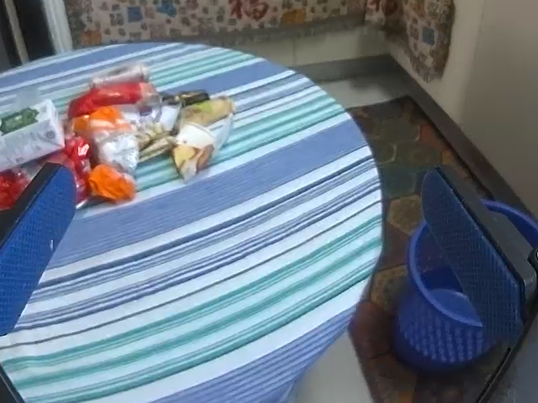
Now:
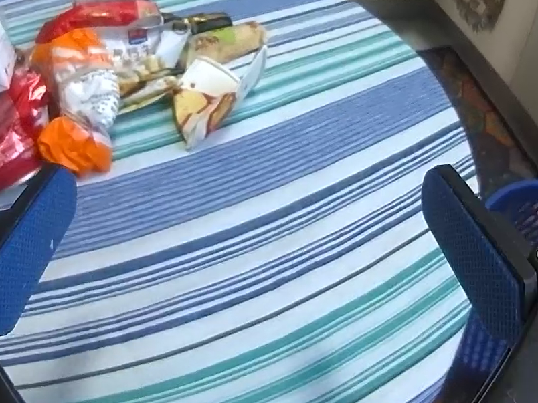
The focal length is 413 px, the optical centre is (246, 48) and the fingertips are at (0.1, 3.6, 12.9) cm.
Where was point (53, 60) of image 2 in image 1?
[92, 128]
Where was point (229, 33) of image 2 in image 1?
[207, 105]
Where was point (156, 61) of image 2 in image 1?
[160, 126]
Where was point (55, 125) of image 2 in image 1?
[97, 171]
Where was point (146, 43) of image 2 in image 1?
[152, 115]
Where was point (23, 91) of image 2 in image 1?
[73, 149]
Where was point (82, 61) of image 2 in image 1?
[113, 128]
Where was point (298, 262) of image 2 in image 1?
[258, 243]
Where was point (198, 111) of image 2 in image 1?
[189, 158]
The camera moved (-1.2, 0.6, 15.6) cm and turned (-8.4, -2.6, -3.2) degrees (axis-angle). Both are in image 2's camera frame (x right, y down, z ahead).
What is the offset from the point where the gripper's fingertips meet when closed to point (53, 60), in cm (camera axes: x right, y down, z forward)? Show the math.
Match in image 1: (92, 128)
Lens distortion: noticeable, but triangulation still works here
Without the rotation = (92, 128) rotated by (8.4, 2.6, 3.2) degrees = (113, 58)
Parallax in x = 113 - 53 = 60 px
Pixels from centre = 113 - 246 = -133 px
Depth = (focal length × move right - pixels from centre × move ahead) / parallax = (413 × (-1.2) - (-133) × 15.6) / 60 = (-495.6 - (-2074.8)) / 60 = 1579.2 / 60 = 26.3 cm
Right of the camera ≈ -13.4 cm
Down from the camera ≈ 0.8 cm
From the fingertips = (right, down, depth) - fingertips = (-13.4, 0.8, 26.3) - (0.1, 3.6, 12.9) = (-13.5, -2.8, 13.4) cm
Between the fingers? no
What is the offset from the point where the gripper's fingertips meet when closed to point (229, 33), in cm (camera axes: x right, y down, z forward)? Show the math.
Match in image 1: (207, 105)
Lens distortion: small
Without the rotation = (207, 105) rotated by (8.4, 2.6, 3.2) degrees = (225, 42)
Parallax in y = 42 - 33 = 9 px, too small to triangulate
Estimated depth ≈ 35.8 cm
Right of the camera = (x - centre x) × depth / focal length = (229 - 246) × 35.8 / 413 = -1.5 cm
Down from the camera = (y - centre y) × depth / focal length = (33 - 48) × 35.8 / 413 = -1.3 cm
From the fingertips = (right, down, depth) - fingertips = (-1.5, -1.3, 35.8) - (0.1, 3.6, 12.9) = (-1.6, -4.9, 22.9) cm
Between the fingers? no
